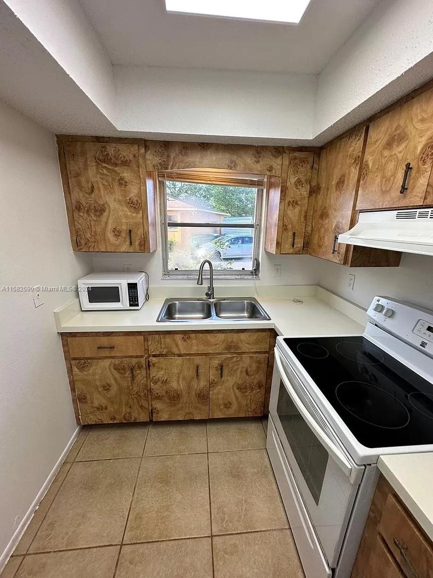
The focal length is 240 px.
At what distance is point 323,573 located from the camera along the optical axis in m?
0.93

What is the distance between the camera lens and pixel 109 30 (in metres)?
1.19

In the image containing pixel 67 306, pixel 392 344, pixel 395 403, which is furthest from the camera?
pixel 67 306

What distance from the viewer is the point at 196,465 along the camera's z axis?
1.62 metres

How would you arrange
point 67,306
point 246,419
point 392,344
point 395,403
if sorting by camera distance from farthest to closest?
point 246,419, point 67,306, point 392,344, point 395,403

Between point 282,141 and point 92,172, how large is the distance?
136cm

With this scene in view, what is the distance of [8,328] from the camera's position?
3.88ft

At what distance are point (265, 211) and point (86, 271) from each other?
5.52 feet

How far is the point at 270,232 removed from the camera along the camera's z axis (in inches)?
81.5

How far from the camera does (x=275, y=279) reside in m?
2.32

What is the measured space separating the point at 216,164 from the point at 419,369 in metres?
1.75

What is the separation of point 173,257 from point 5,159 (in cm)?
133

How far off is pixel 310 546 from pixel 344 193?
1827 mm

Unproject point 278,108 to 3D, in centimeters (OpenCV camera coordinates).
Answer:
(41, -118, 155)

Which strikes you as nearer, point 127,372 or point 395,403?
point 395,403

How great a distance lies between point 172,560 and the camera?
3.83ft

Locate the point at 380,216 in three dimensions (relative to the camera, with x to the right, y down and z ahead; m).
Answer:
(0.83, -0.37, 1.20)

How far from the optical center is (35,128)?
141cm

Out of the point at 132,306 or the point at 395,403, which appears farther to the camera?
the point at 132,306

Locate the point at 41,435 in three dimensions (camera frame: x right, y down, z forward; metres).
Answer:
(-1.05, 0.88, 1.42)

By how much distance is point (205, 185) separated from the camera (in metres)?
2.16

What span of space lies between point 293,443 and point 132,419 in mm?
1233
